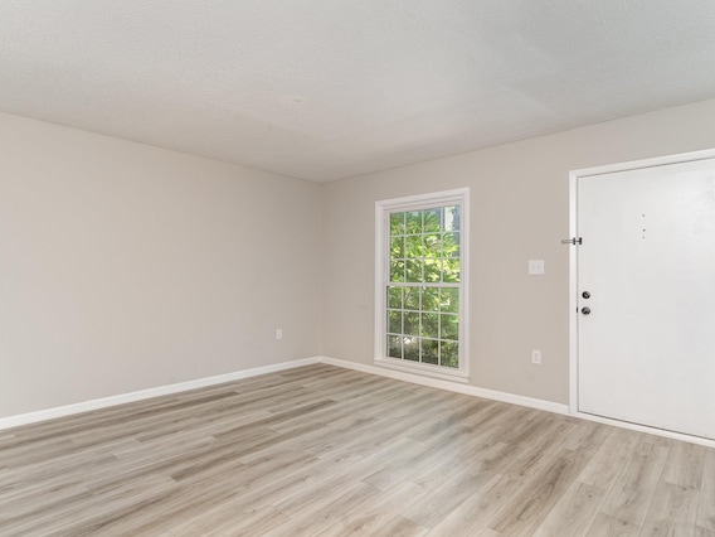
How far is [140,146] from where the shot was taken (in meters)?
3.94

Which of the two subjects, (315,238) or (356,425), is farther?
(315,238)

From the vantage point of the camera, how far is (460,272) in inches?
170

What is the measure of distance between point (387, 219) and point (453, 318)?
1507 millimetres

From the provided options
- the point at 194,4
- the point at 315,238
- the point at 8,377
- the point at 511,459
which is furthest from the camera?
the point at 315,238

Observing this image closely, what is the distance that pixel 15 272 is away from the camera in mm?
3234

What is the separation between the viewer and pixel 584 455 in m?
2.73

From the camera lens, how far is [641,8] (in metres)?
1.94

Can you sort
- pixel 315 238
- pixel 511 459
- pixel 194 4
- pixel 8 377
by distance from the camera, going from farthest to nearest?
pixel 315 238 → pixel 8 377 → pixel 511 459 → pixel 194 4

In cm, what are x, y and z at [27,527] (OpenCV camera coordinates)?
(-159, 124, 190)

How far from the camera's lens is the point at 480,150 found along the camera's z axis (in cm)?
413

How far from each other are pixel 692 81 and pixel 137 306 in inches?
190

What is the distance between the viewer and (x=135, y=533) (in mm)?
1858

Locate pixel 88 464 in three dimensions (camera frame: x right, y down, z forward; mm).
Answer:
(-1724, 1255, 2549)

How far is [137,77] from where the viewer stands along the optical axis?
103 inches

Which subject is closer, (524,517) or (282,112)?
(524,517)

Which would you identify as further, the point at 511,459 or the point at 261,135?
the point at 261,135

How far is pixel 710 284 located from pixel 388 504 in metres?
2.76

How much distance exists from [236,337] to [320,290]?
1431 millimetres

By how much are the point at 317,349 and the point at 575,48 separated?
176 inches

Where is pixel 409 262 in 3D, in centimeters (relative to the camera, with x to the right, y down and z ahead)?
(63, -7, 483)

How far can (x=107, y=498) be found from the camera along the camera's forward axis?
2.16m

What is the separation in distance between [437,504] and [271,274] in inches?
138
